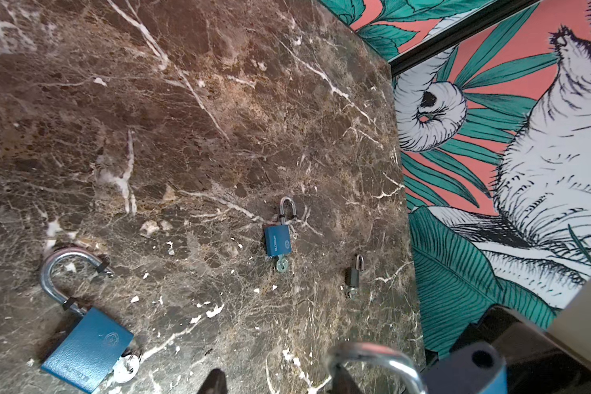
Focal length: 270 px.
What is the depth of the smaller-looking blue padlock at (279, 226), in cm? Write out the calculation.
Physical span ~ 7.8 cm
Edge pixels: (275, 257), (284, 197)
Span in the image = sqrt((284 - 275)**2 + (257 - 197)**2) = 61 px
Distance = focal length * physical span / span in the image = 270 * 7.8 / 61 = 34.5 cm
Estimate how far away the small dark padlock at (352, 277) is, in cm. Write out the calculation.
Physical span ~ 7.3 cm
Edge pixels: (348, 297), (357, 255)
Span in the image = sqrt((357 - 348)**2 + (297 - 255)**2) = 43 px
Distance = focal length * physical span / span in the image = 270 * 7.3 / 43 = 45.8 cm
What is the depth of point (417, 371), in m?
0.086
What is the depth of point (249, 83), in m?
0.345
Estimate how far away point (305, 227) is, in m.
0.394
